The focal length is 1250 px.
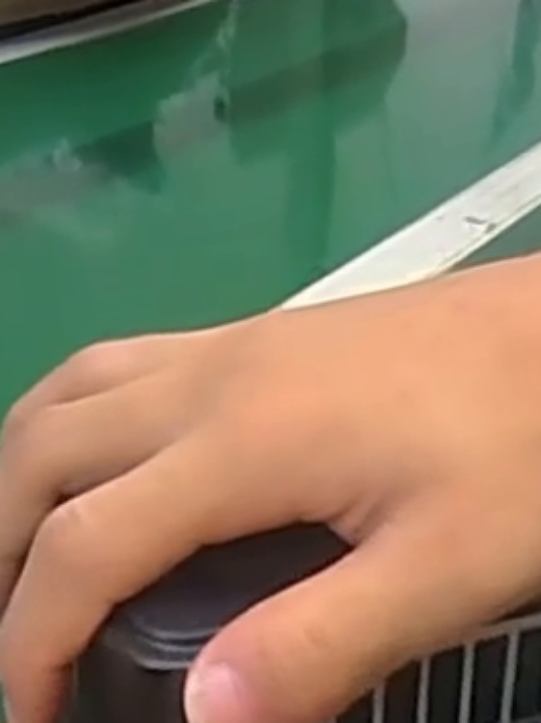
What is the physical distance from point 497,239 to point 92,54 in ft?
1.686

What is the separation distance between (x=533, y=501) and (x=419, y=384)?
0.103 feet

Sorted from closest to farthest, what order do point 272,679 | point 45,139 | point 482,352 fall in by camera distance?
point 272,679, point 482,352, point 45,139

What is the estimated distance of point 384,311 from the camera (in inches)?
11.11

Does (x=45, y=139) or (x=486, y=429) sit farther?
(x=45, y=139)

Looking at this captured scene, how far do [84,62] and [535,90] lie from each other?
141.8 cm

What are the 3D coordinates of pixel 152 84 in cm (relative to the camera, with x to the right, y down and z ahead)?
(-11.3, -26.8, 118.8)

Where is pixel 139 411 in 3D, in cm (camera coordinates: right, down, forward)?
(-2.9, 1.1, 28.0)

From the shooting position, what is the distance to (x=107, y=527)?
0.829 ft

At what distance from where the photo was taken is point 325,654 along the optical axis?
0.796 feet

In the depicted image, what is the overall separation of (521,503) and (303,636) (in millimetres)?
49

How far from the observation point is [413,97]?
7.139 ft

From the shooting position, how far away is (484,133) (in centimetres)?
227.6

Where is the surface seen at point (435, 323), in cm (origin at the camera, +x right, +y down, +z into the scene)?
(3.5, -0.9, 27.6)

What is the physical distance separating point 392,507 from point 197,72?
104.1cm

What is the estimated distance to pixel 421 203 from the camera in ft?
7.316

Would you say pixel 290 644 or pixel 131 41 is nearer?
pixel 290 644

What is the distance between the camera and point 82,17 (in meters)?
1.078

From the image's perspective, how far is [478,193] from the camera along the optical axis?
718mm

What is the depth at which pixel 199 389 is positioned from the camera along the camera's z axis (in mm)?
277

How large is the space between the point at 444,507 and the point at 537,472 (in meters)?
0.020

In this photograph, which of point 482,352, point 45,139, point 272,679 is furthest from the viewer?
point 45,139

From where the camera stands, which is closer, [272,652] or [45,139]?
[272,652]
